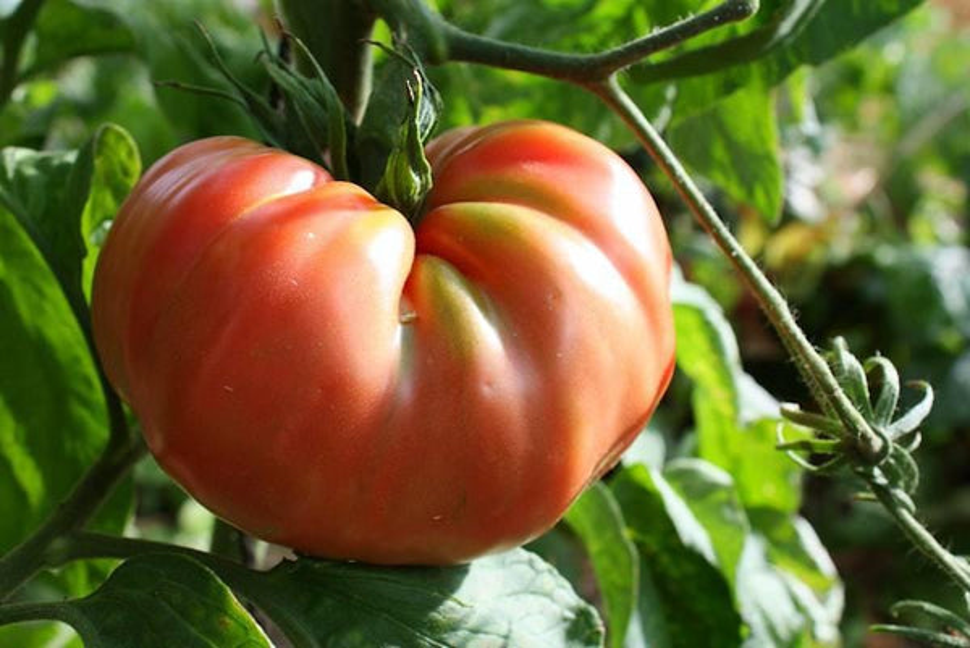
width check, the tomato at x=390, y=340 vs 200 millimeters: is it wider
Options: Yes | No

No

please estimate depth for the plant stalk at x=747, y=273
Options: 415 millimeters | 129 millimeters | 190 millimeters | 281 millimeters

415 millimeters

